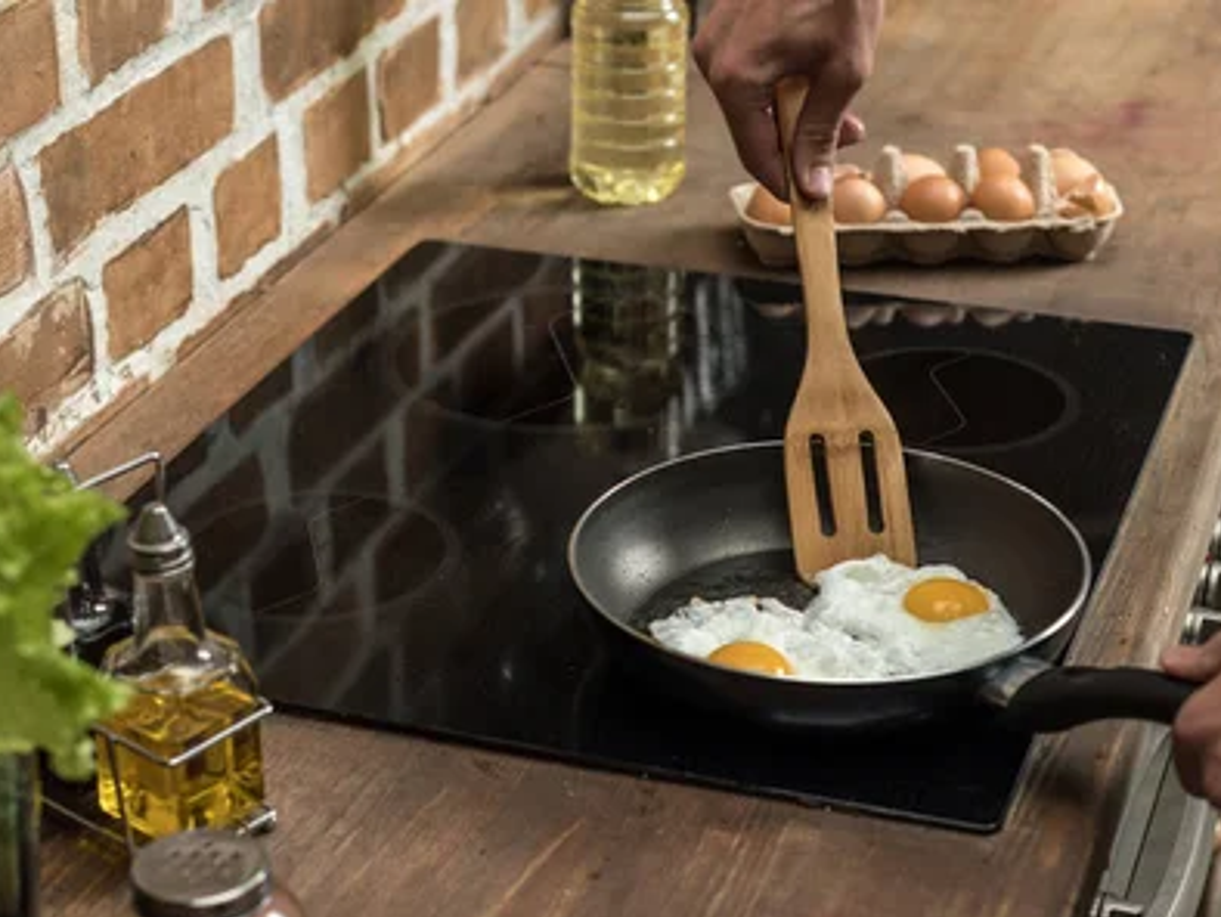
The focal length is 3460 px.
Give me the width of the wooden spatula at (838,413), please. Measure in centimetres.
~5 cm
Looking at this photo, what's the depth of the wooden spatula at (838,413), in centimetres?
~198 cm
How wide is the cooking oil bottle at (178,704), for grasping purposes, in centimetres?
~7 cm
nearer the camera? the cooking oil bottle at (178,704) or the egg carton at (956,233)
the cooking oil bottle
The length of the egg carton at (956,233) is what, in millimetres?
~255 mm
